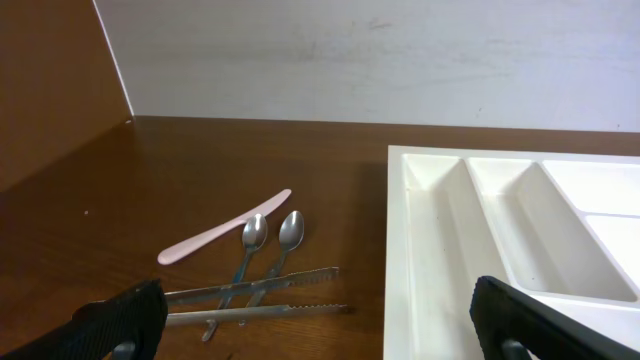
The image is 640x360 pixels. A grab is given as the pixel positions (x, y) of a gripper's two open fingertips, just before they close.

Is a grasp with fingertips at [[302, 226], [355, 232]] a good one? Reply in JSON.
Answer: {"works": false, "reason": "finger_hits_object"}

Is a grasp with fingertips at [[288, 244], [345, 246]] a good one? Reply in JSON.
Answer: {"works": false, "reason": "misses"}

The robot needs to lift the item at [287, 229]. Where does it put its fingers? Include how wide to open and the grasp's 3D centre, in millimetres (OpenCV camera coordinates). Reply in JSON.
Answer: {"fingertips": [[272, 230], [313, 231]], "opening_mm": 46, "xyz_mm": [-32, 55, 361]}

